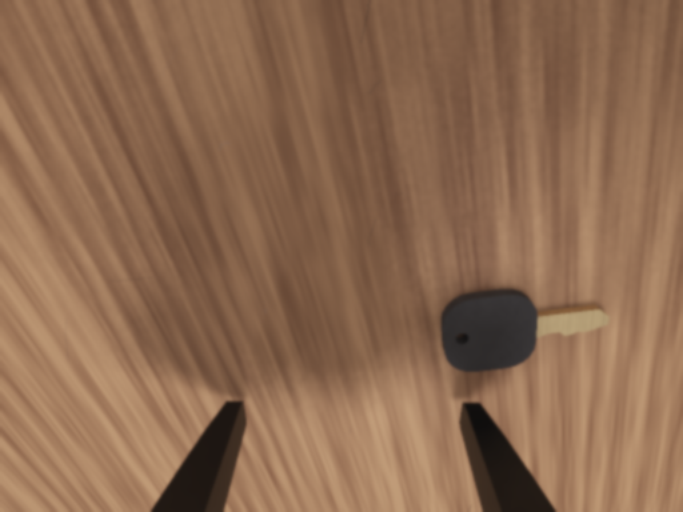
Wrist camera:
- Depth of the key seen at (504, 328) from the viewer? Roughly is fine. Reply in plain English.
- Roughly 116 millimetres.
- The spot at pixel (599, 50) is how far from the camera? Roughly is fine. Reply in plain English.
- Roughly 87 millimetres from the viewpoint.
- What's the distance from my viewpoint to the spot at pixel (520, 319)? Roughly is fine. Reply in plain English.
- 114 millimetres.
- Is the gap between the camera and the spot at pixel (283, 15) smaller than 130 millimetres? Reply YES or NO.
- YES
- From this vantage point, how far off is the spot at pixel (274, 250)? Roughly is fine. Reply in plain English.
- It's 110 millimetres away.
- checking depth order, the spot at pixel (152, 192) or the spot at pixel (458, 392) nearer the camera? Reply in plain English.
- The spot at pixel (152, 192) is closer to the camera.
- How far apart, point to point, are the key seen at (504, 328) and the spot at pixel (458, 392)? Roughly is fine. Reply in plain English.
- Somewhere around 29 millimetres.
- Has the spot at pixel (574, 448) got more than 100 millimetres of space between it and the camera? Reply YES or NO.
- YES
